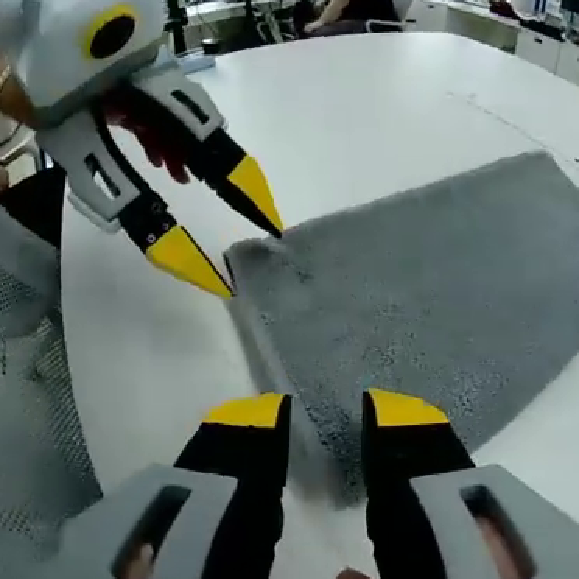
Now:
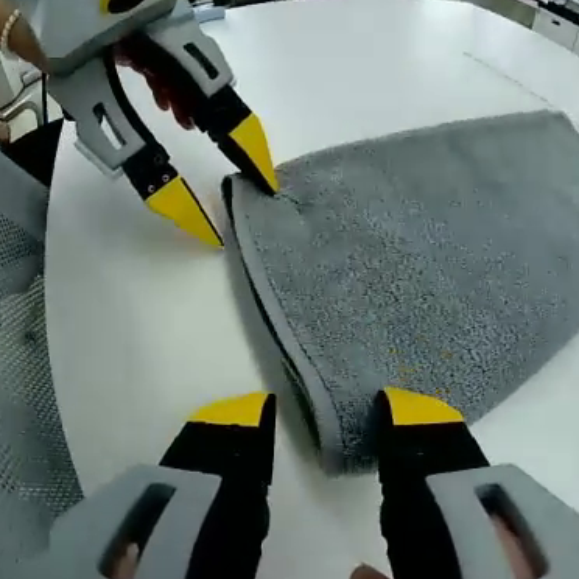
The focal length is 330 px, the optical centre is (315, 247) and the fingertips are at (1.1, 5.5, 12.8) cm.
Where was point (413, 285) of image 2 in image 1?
[406, 348]
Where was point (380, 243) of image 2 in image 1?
[375, 311]
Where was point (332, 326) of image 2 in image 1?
[331, 382]
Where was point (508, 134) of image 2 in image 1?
[493, 181]
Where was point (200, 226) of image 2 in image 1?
[204, 274]
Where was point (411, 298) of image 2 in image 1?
[405, 359]
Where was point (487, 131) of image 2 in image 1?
[473, 183]
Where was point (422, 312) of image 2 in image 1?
[415, 370]
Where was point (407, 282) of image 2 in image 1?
[400, 346]
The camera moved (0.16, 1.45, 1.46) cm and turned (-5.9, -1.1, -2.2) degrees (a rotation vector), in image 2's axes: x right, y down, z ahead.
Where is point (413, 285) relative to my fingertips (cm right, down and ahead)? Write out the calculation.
Same point in image 1: (406, 348)
Lens distortion: too large to triangulate
Depth by eye ≈ 15.1 cm
Right of the camera = (x - centre x) × depth / focal length = (413 - 315) × 15.1 / 330 = 4.5 cm
Down from the camera = (y - centre y) × depth / focal length = (285 - 247) × 15.1 / 330 = 1.7 cm
From the fingertips = (right, down, depth) - fingertips = (4.5, 1.7, 15.1) - (1.1, 5.5, 12.8) = (3.4, -3.8, 2.3) cm
Between the fingers? no
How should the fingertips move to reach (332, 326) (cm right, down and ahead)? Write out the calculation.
Same point in image 1: (331, 382)
Lens distortion: too large to triangulate
Depth by eye ≈ 13.8 cm
Right of the camera = (x - centre x) × depth / focal length = (332 - 315) × 13.8 / 330 = 0.7 cm
Down from the camera = (y - centre y) × depth / focal length = (326 - 247) × 13.8 / 330 = 3.3 cm
From the fingertips = (right, down, depth) - fingertips = (0.7, 3.3, 13.8) - (1.1, 5.5, 12.8) = (-0.4, -2.2, 1.0) cm
Between the fingers? no
